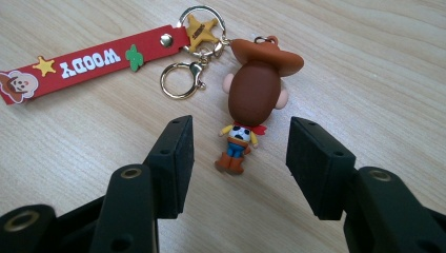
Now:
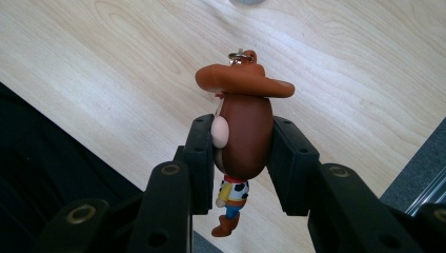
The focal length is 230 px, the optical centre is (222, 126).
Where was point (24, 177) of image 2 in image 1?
out of view
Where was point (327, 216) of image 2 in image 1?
on the gripper
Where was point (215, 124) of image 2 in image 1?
moved
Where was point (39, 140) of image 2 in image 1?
out of view
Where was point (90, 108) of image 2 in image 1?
out of view
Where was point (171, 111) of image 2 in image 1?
[105, 96]
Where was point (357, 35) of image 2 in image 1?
out of view
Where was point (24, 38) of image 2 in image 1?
out of view
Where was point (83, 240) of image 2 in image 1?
on the gripper
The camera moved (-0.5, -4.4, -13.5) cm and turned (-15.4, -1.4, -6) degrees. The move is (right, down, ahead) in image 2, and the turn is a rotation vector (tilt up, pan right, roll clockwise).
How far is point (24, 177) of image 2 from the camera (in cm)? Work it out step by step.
Match in image 1: out of view, so can't triangulate
Depth by eye ~ 31.3 cm
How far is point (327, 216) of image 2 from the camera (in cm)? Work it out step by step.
Match in image 1: it moves with the camera, so can't triangulate
Depth by eye ~ 6.2 cm
